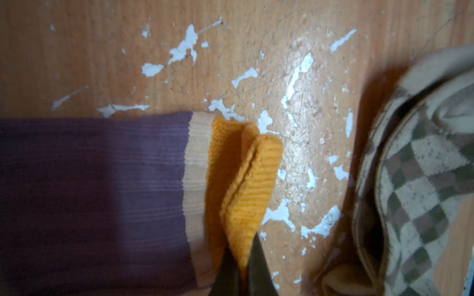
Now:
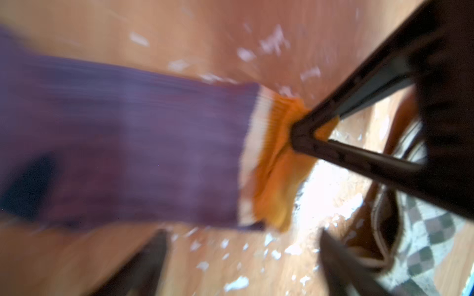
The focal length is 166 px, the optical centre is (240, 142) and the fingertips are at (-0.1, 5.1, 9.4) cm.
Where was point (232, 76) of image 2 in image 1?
[140, 100]
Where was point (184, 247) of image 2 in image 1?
out of view
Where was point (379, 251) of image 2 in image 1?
[366, 274]
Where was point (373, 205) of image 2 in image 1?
[352, 217]
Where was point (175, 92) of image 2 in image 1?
[66, 138]
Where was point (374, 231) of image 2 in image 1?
[357, 249]
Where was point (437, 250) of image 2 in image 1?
[433, 249]
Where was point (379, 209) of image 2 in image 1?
[359, 221]
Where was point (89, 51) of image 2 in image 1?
out of view
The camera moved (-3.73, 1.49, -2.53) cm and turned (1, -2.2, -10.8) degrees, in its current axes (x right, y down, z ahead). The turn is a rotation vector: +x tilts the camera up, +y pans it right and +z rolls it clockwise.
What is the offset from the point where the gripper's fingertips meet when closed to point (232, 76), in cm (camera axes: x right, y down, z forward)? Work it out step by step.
Same point in image 1: (140, 100)
Lens distortion: small
Without the rotation = (140, 100) rotated by (-1, 2.2, 10.8) degrees = (158, 87)
Parallax in x = 158 - 232 = -74 px
Pixels from centre = 158 - 240 = -82 px
Depth = (focal length * move right - pixels from centre * move ahead) / parallax = (166 * (-3.73) - (-82) * (-2.53)) / (-74) = (-619.18 - 207.46) / (-74) = -826.64 / (-74) = 11.2 cm
Right of the camera ≈ -0.6 cm
Down from the camera ≈ -4.2 cm
From the fingertips = (right, down, depth) - fingertips = (-0.6, -4.2, 11.2) - (-0.1, 5.1, 9.4) = (-0.5, -9.3, 1.8) cm
Would the fingertips close on that exact spot? no
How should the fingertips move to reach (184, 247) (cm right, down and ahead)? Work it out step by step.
Same point in image 1: out of view, so can't triangulate
Depth ≈ 12.8 cm
Right of the camera ≈ -4.3 cm
Down from the camera ≈ 7.5 cm
From the fingertips = (right, down, depth) - fingertips = (-4.3, 7.5, 12.8) - (-0.1, 5.1, 9.4) = (-4.2, 2.4, 3.4) cm
Would the fingertips close on that exact spot? no
